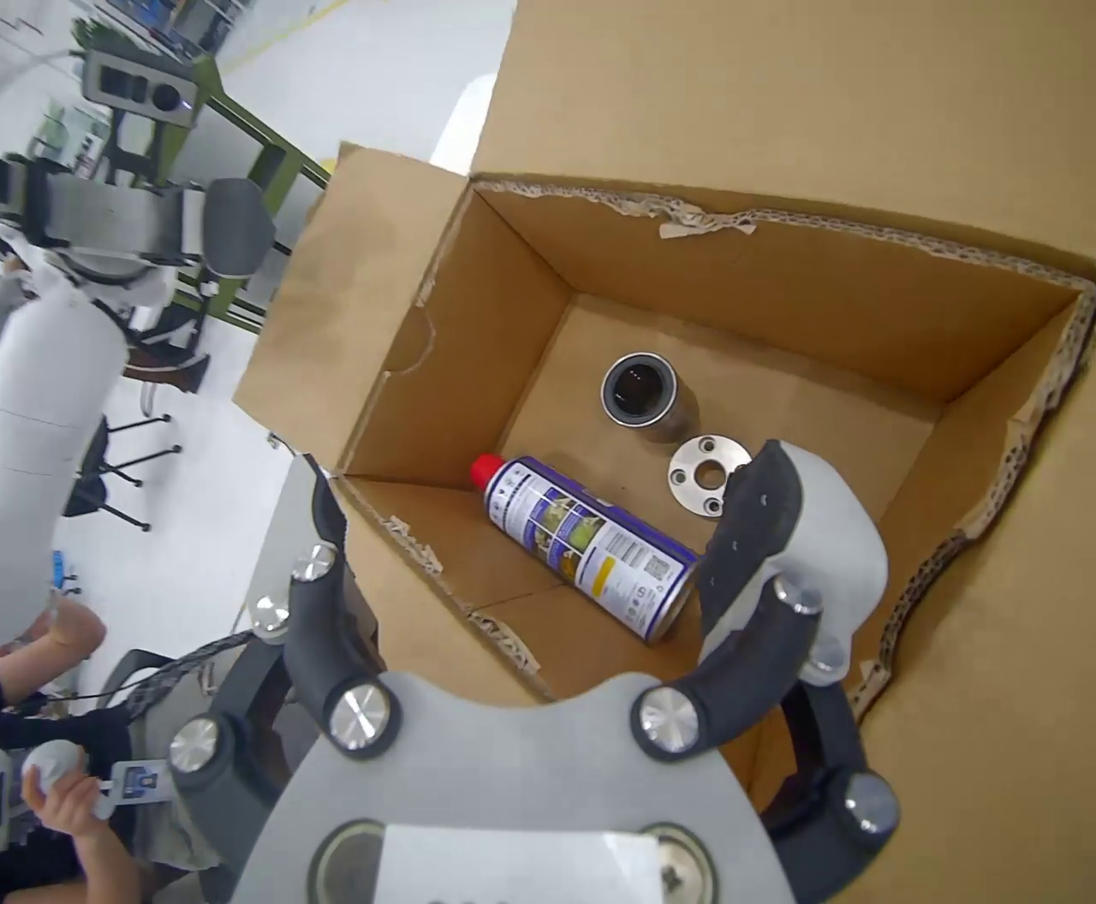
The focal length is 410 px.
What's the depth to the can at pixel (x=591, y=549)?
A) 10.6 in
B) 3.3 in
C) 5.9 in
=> A)
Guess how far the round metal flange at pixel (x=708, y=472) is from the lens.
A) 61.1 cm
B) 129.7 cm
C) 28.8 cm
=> C)
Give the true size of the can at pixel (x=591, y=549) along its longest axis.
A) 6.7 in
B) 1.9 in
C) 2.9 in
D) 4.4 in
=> A)
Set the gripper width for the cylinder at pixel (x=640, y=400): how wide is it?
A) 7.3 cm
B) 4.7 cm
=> B)
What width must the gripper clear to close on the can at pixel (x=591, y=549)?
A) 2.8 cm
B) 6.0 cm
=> B)
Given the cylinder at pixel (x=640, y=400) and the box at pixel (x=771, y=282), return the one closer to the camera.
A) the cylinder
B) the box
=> B)
